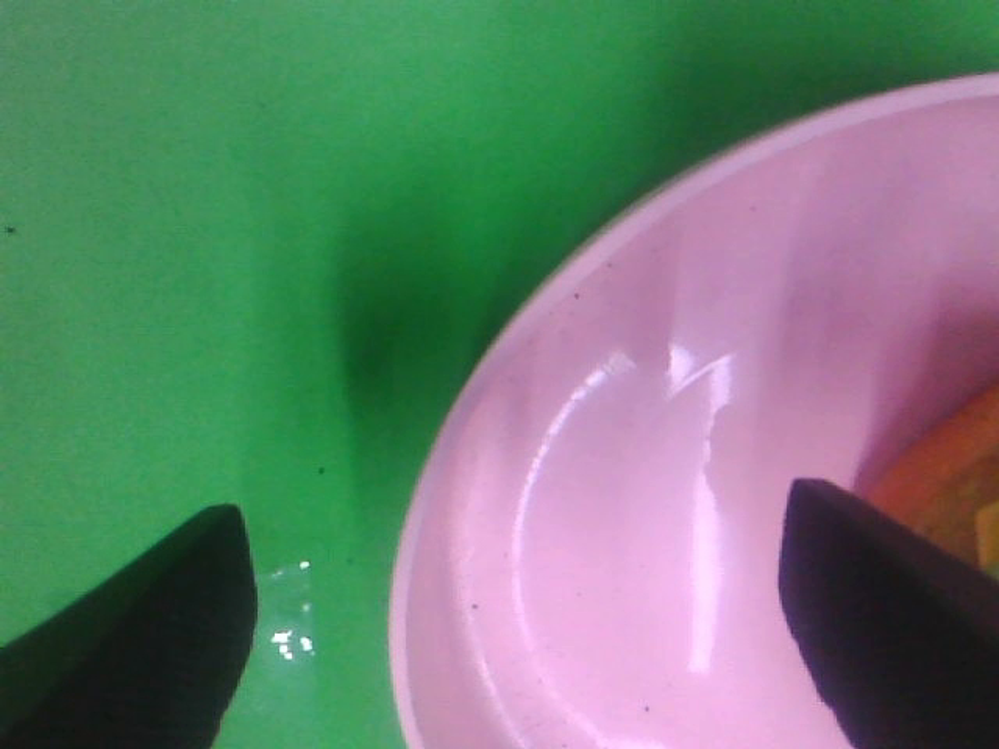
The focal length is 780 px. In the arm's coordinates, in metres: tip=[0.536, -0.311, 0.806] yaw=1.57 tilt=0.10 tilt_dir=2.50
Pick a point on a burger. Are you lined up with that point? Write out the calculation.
Burger: pixel (949, 470)
Where the gripper would land: (487, 472)
Error right in the image ≈ 0.085 m
Error up in the image ≈ 0.001 m
Image right, in the arm's axes = (cos(yaw), sin(yaw)) = (cos(1.57), sin(1.57)) = (0.001, 1.000)
Image up, in the arm's axes = (-sin(yaw), cos(yaw)) = (-1.000, 0.001)
Move = error right × image right + error up × image up = 0.085 × (0.001, 1.000) + 0.001 × (-1.000, 0.001) = (-0.001, 0.085) m
Goal = tip + move = (0.536, -0.311) + (-0.001, 0.085) = (0.535, -0.226) m
Length of the move = √((-0.001)² + 0.085²) = 0.085 m
Lined up (within 0.02 m)? 0.085 ≥ 0.02, so no
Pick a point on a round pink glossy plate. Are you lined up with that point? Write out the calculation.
Round pink glossy plate: pixel (626, 517)
Where the gripper would land: (487, 472)
Error right in the image ≈ 0.027 m
Error up in the image ≈ -0.011 m
Image right, in the arm's axes = (cos(yaw), sin(yaw)) = (cos(1.57), sin(1.57)) = (0.001, 1.000)
Image up, in the arm's axes = (-sin(yaw), cos(yaw)) = (-1.000, 0.001)
Move = error right × image right + error up × image up = 0.027 × (0.001, 1.000) + (-0.011) × (-1.000, 0.001) = (0.011, 0.027) m
Goal = tip + move = (0.536, -0.311) + (0.011, 0.027) = (0.547, -0.284) m
Length of the move = √(0.011² + 0.027²) = 0.029 m
Lined up (within 0.02 m)? 0.029 ≥ 0.02, so no
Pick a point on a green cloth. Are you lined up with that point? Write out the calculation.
Green cloth: pixel (188, 236)
Where the gripper would land: (487, 472)
Error right in the image ≈ -0.051 m
Error up in the image ≈ 0.044 m
Image right, in the arm's axes = (cos(yaw), sin(yaw)) = (cos(1.57), sin(1.57)) = (0.001, 1.000)
Image up, in the arm's axes = (-sin(yaw), cos(yaw)) = (-1.000, 0.001)
Move = error right × image right + error up × image up = -0.051 × (0.001, 1.000) + 0.044 × (-1.000, 0.001) = (-0.044, -0.051) m
Goal = tip + move = (0.536, -0.311) + (-0.044, -0.051) = (0.492, -0.362) m
Length of the move = √((-0.044)² + (-0.051)²) = 0.067 m
Lined up (within 0.02 m)? 0.067 ≥ 0.02, so no
